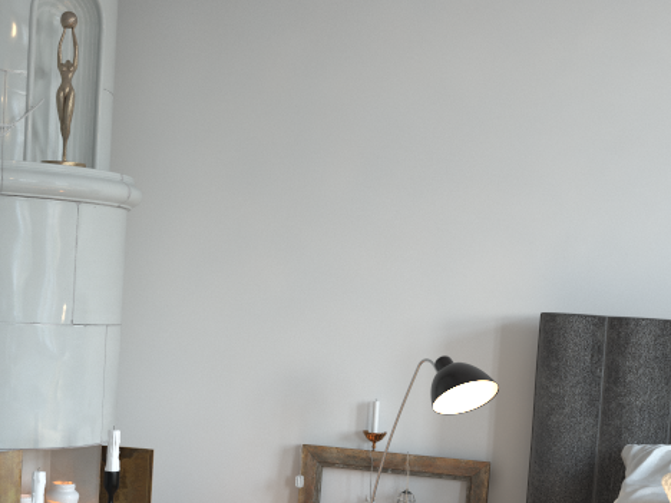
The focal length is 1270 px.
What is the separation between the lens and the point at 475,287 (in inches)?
139

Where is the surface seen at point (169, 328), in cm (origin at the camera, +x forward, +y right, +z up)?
(373, -49, -23)

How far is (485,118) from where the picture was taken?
11.6 ft

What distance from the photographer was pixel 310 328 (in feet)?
11.9

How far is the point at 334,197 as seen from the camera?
3.63 metres

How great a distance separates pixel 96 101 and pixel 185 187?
19.0 inches

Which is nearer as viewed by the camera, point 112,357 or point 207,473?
point 112,357

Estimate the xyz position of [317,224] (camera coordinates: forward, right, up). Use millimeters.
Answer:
(3644, -52, 76)

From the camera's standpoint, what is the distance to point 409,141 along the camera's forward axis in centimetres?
359

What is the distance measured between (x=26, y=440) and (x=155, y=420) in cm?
67

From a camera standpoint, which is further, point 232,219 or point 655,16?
point 232,219

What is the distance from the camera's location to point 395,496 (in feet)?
11.7

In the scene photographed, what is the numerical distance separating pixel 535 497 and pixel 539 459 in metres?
0.10

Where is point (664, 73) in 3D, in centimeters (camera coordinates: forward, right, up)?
(344, 85, 45)

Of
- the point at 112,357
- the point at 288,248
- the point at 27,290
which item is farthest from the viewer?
the point at 288,248

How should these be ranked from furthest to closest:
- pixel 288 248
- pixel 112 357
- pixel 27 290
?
pixel 288 248 > pixel 112 357 > pixel 27 290

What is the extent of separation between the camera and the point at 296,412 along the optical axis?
3633 mm

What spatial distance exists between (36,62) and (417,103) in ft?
3.42

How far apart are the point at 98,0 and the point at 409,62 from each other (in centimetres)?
87

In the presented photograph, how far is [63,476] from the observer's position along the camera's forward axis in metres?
3.40

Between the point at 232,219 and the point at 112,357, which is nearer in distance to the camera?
the point at 112,357

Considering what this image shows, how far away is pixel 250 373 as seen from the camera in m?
3.67

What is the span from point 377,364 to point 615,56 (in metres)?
1.03
